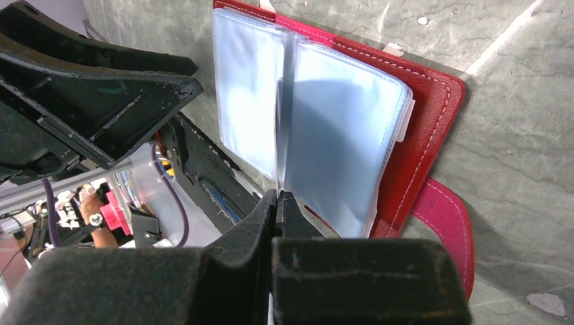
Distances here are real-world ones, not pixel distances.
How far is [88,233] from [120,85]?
1.399 metres

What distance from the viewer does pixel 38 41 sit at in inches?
8.06

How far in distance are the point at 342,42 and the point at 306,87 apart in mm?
26

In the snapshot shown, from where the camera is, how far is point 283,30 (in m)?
0.144

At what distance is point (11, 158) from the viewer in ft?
0.639

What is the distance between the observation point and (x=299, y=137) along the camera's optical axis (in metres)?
0.160

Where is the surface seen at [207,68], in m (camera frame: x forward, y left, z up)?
(0.235, 0.068, 0.075)

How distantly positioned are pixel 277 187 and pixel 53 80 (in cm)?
15.1

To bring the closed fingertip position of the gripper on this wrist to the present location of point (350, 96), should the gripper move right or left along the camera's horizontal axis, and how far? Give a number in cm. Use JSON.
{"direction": "right", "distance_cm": 3.0}

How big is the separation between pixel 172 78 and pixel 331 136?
127mm

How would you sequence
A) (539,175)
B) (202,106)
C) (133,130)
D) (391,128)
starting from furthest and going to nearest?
(202,106)
(133,130)
(391,128)
(539,175)

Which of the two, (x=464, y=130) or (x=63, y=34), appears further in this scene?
(x=63, y=34)

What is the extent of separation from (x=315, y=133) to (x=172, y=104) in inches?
4.71

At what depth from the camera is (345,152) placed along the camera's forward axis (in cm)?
13.8

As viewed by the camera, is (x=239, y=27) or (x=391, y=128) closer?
(x=391, y=128)

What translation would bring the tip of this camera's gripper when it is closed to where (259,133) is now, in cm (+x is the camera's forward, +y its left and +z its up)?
(3.7, 1.5, 3.6)

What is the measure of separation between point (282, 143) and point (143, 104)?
10.7 centimetres

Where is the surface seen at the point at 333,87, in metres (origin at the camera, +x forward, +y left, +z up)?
(0.131, -0.018, 0.033)

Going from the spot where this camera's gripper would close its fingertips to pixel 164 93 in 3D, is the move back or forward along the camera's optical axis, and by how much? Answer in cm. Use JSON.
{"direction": "forward", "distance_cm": 5.7}

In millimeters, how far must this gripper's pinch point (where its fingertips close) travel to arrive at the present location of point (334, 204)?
30

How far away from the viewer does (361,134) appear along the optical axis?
12.7 cm

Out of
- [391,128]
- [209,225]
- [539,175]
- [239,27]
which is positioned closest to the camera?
[539,175]

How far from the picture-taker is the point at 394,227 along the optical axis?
140 mm

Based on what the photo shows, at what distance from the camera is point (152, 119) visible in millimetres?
210

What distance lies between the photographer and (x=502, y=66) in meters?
0.088

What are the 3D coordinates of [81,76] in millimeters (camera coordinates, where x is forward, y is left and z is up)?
(173, 126, 51)

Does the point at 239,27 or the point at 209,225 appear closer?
the point at 239,27
